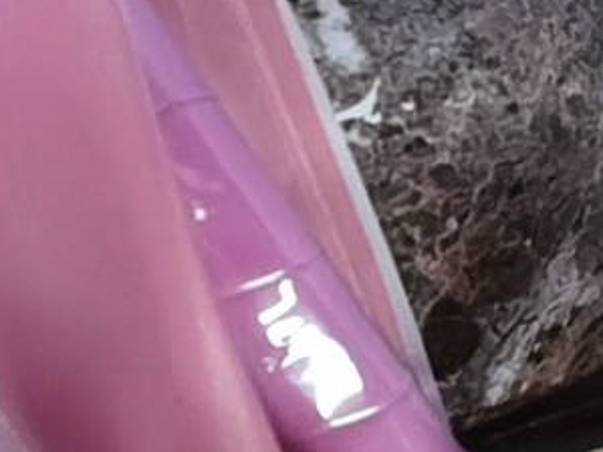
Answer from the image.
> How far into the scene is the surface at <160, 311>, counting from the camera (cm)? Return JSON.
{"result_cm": 8.7}
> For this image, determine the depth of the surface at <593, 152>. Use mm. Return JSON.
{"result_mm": 152}
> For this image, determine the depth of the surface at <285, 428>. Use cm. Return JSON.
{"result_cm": 9.9}
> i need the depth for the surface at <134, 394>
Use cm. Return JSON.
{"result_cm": 9.0}
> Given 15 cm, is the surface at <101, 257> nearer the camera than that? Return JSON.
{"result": true}
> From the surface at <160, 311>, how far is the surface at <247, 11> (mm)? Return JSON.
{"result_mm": 59}
